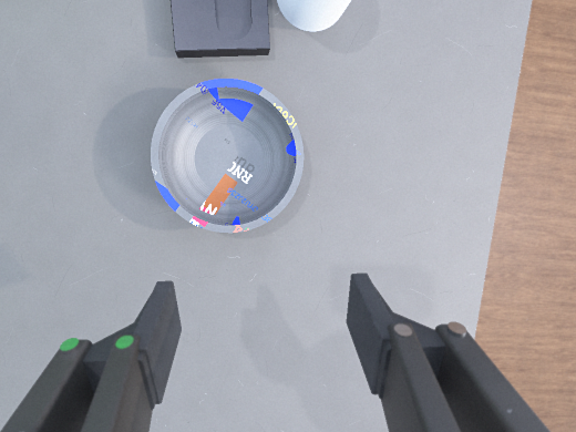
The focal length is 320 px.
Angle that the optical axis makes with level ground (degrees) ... 78
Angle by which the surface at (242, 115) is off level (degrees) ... 30
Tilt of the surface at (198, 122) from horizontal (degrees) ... 32
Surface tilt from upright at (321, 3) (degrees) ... 0
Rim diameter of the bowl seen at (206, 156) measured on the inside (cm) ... 8.3
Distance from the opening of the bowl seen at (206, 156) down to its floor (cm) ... 2.3
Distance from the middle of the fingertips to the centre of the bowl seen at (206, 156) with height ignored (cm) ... 6.0
